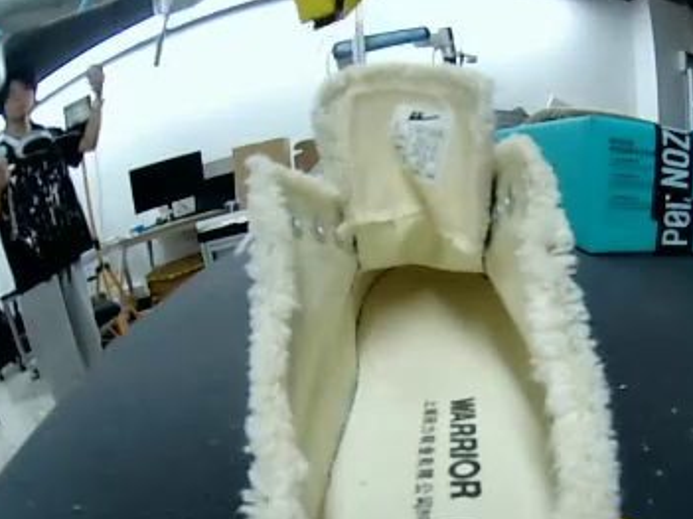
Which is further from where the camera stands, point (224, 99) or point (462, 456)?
point (224, 99)

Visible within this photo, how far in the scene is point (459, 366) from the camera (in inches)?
4.90

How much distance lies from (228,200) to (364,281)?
3.085 m

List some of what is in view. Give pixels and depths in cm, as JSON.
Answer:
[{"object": "cream insole", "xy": [429, 456], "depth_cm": 9.8}]

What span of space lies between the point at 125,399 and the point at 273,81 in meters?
3.237

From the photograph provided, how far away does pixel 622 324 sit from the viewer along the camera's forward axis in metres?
0.210

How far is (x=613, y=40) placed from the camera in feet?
9.536

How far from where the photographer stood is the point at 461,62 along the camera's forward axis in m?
1.727

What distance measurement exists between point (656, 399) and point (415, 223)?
0.129 meters

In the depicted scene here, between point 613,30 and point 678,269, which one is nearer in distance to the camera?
point 678,269

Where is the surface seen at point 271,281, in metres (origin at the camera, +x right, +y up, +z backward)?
(-0.019, -0.005, -0.103)

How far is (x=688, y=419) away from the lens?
11.7 centimetres

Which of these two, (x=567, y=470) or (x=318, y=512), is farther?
(x=318, y=512)

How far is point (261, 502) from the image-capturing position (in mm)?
70

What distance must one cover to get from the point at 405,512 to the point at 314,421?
0.111 feet

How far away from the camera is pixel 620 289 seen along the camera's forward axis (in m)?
0.270

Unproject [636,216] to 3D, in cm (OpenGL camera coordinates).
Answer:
(29.0, 6.2, -35.3)

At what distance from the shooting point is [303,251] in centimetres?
12.1
